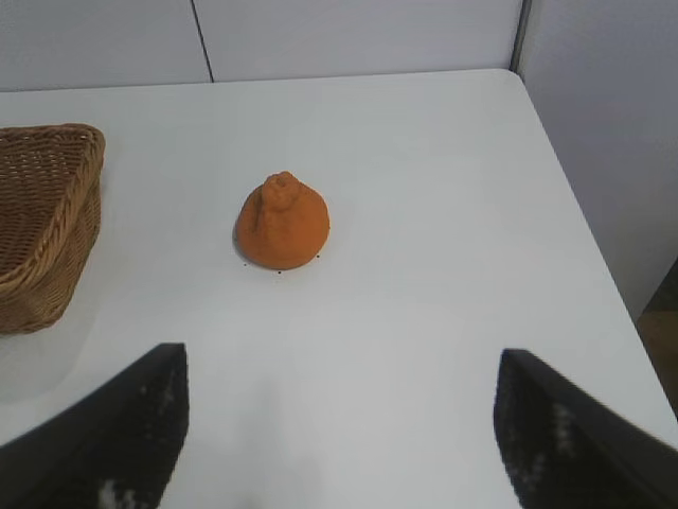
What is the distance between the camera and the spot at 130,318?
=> 444 millimetres.
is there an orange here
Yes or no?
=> Yes.
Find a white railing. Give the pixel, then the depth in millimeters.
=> I can't see the white railing here.
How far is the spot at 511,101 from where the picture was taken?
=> 651 millimetres.
